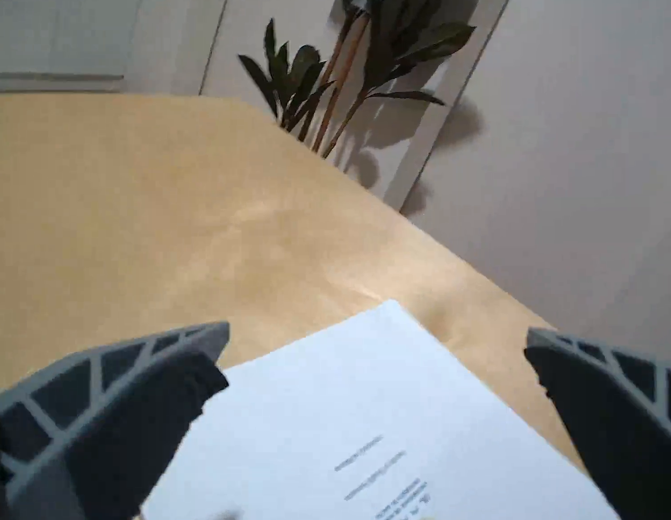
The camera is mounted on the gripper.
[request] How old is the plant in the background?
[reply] Can't tell from the photo.
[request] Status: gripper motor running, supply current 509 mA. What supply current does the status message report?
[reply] The reported supply current is 509 mA.
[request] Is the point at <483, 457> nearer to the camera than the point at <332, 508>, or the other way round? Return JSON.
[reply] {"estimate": "point at <332, 508>"}
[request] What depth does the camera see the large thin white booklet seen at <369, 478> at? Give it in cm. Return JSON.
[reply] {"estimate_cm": 22}
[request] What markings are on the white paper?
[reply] It has a few short lines of small dark print on an otherwise blank white surface.
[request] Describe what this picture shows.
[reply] A gripper's two dark jaws reach over a light wooden table with a white sheet or booklet on it, with a green plant and pale walls in the background.
